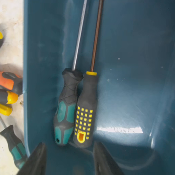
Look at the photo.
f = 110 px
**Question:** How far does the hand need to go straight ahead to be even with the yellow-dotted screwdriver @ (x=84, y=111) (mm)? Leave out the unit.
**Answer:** 48

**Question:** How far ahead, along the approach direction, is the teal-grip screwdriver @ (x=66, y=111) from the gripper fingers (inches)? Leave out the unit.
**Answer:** 2.1

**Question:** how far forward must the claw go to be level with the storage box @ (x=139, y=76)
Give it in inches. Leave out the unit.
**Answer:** 2.3

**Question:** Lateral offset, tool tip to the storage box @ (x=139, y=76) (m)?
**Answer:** 0.079 to the right

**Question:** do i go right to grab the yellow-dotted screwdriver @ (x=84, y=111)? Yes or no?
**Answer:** Yes

